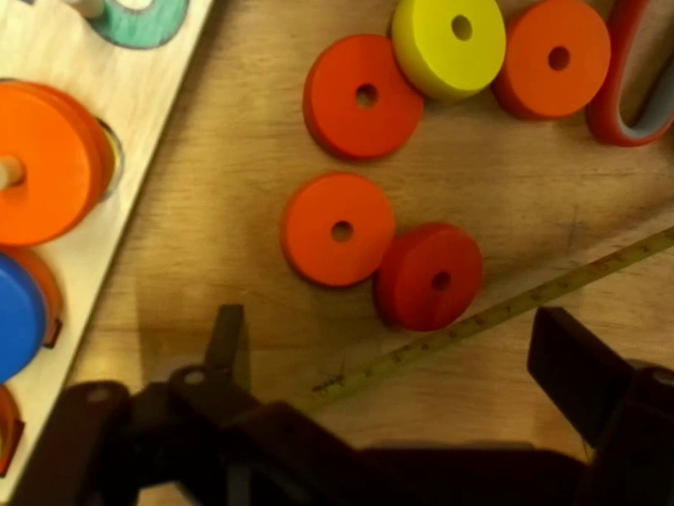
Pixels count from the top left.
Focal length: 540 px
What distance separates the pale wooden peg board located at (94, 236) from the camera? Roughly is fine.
14 centimetres

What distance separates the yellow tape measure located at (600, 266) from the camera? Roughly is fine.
19 centimetres

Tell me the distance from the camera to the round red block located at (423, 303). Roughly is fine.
17 centimetres

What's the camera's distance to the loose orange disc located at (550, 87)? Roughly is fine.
17 centimetres

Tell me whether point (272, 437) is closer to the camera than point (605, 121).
yes

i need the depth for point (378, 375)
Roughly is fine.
18 centimetres

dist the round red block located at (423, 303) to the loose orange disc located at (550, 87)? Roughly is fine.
8 centimetres

